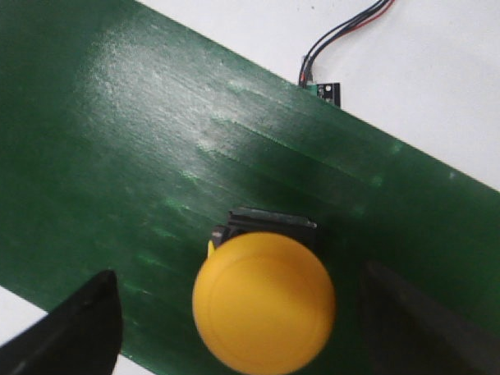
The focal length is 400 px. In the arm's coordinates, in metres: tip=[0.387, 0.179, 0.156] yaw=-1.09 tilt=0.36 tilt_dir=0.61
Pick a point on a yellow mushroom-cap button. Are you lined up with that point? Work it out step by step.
Yellow mushroom-cap button: at (265, 299)
Going straight down, the gripper lands at: (245, 298)
Error right in the image ≈ 0.006 m
Error up in the image ≈ 0.003 m
Image right, in the arm's axes = (cos(yaw), sin(yaw)) = (cos(-1.09), sin(-1.09)) = (0.462, -0.887)
Image up, in the arm's axes = (-sin(yaw), cos(yaw)) = (0.887, 0.462)
Move = error right × image right + error up × image up = 0.006 × (0.462, -0.887) + 0.003 × (0.887, 0.462) = (0.005, -0.004) m
New position = tip + move = (0.387, 0.179) + (0.005, -0.004) = (0.392, 0.175) m
Length of the move = √(0.005² + (-0.004)²) = 0.006 m
Lined up (within 0.02 m)? 0.006 < 0.02, so yes
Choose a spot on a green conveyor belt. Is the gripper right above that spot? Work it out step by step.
Green conveyor belt: at (125, 129)
Going straight down, the gripper lands at: (245, 298)
Error right in the image ≈ -0.056 m
Error up in the image ≈ 0.060 m
Image right, in the arm's axes = (cos(yaw), sin(yaw)) = (cos(-1.09), sin(-1.09)) = (0.462, -0.887)
Image up, in the arm's axes = (-sin(yaw), cos(yaw)) = (0.887, 0.462)
Move = error right × image right + error up × image up = -0.056 × (0.462, -0.887) + 0.060 × (0.887, 0.462) = (0.027, 0.077) m
New position = tip + move = (0.387, 0.179) + (0.027, 0.077) = (0.414, 0.256) m
Length of the move = √(0.027² + 0.077²) = 0.082 m
Lined up (within 0.02 m)? 0.082 ≥ 0.02, so no
